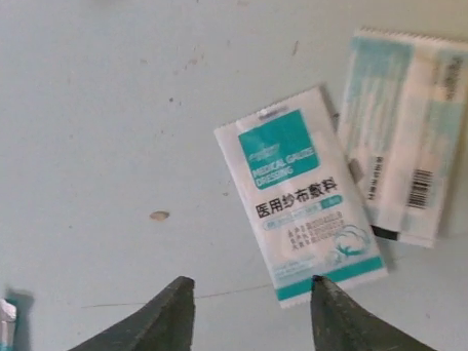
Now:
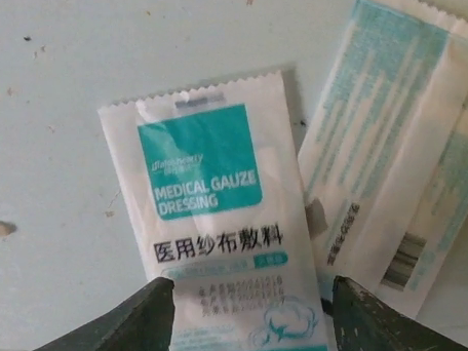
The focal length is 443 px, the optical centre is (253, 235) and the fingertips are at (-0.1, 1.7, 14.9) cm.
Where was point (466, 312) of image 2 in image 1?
out of view
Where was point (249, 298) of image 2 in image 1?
[322, 230]
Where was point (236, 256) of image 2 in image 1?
[309, 204]
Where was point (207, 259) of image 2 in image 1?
[291, 209]
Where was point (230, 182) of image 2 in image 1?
[298, 156]
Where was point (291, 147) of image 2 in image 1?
[332, 129]
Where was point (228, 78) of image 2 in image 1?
[287, 97]
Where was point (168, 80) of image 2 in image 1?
[253, 105]
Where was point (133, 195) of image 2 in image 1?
[239, 178]
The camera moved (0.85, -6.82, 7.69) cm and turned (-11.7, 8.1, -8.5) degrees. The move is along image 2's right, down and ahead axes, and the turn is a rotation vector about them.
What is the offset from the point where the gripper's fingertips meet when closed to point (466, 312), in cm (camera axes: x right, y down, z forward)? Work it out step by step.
In image 1: out of view, so can't triangulate
Estimated depth ≈ 15.4 cm
Right of the camera = (x − centre x) × depth / focal length = (466 − 253) × 15.4 / 443 = 7.4 cm
Down from the camera = (y − centre y) × depth / focal length = (312 − 235) × 15.4 / 443 = 2.7 cm
Offset = (right, down, depth) − fingertips = (7.4, 2.7, 15.4) − (-0.1, 1.7, 14.9) = (7.5, 1.0, 0.5) cm
Between the fingers? no
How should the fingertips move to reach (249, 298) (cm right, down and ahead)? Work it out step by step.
In image 1: (322, 230)
Lens distortion: small
Without the rotation = (322, 230) rotated by (11.7, -8.1, 8.5) degrees = (266, 145)
Parallax in y = 145 − 298 = -153 px
Pixels from centre = 145 − 235 = -90 px
Depth = (focal length × move down − pixels from centre × move ahead) / parallax = (443 × (-6.82) − (-90) × 7.69) / (-153) = (-3021.26 − (-692.1)) / (-153) = -2329.16 / (-153) = 15.2 cm
Right of the camera = (x − centre x) × depth / focal length = (249 − 253) × 15.2 / 443 = -0.1 cm
Down from the camera = (y − centre y) × depth / focal length = (298 − 235) × 15.2 / 443 = 2.2 cm
Offset = (right, down, depth) − fingertips = (-0.1, 2.2, 15.2) − (-0.1, 1.7, 14.9) = (0.0, 0.5, 0.3) cm
Between the fingers? yes
